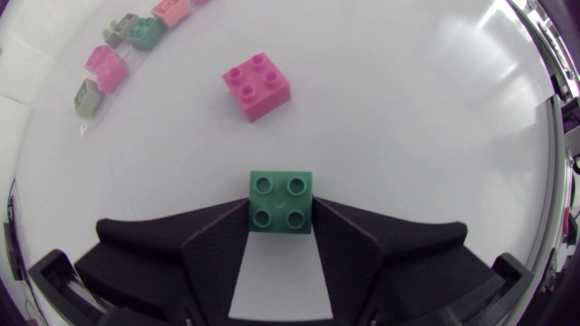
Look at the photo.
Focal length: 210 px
How far is the pink brick at pixel column 258, row 85 from where the picture was taken?
Options: 11.7cm | 7.0cm
11.7cm
Give the depth of the green brick at pixel column 282, row 192 relative to the camera.
Options: 9.7cm | 1.4cm | 5.1cm | 2.7cm
9.7cm
What's the camera depth reading for the spot at column 159, row 203?
Options: 12.3cm | 5.9cm | 25.5cm
12.3cm
